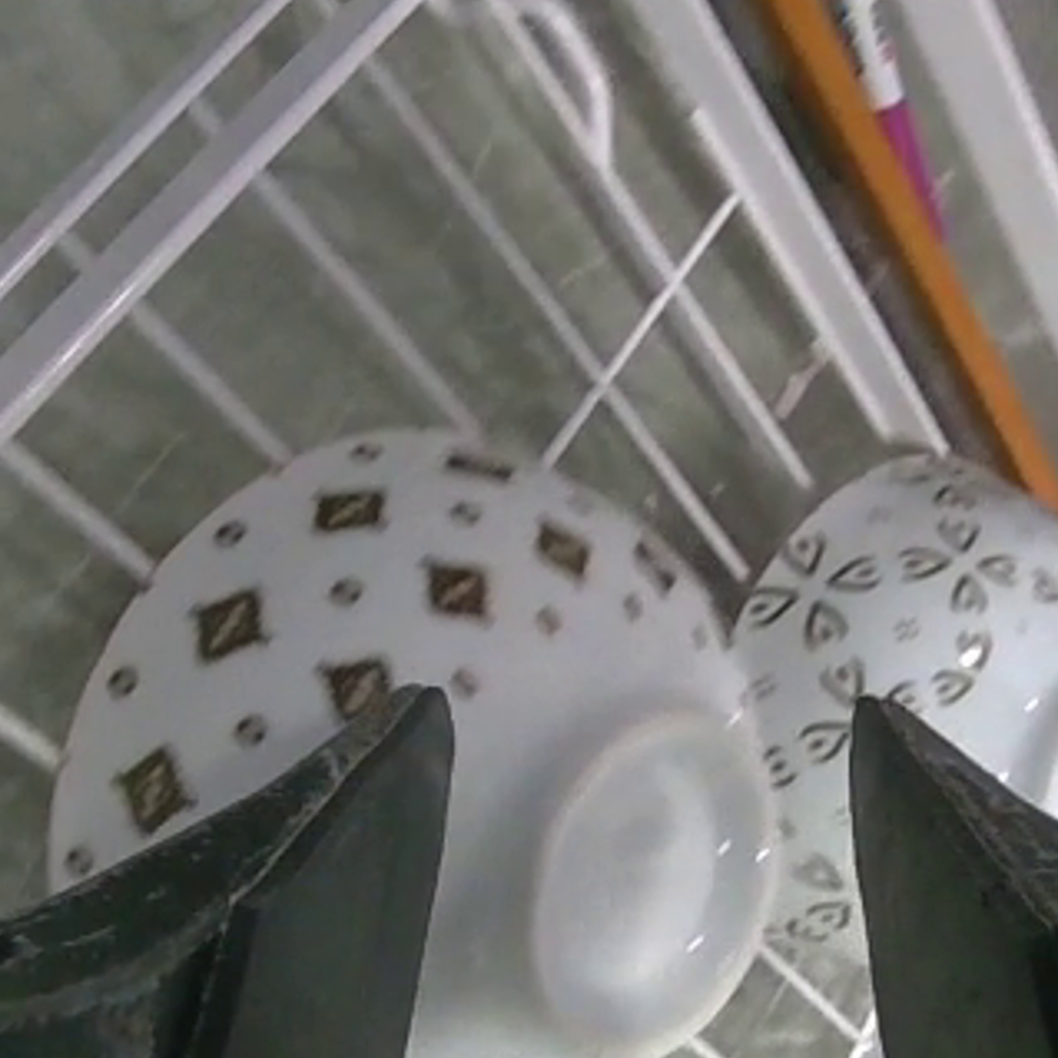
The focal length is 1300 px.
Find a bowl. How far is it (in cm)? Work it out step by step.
Location: (402, 558)
Opposite edges: (171, 557), (713, 1009)
Size in pixels = sqrt((713 - 171)^2 + (1009 - 557)^2) = 706 px
True size: about 9.9 cm
Distance from the camera = focal length * true size / size in pixels = 1300 * 9.9 / 706 = 18.2 cm
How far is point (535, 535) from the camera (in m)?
0.179
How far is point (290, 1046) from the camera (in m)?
0.090
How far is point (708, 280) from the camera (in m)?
0.315
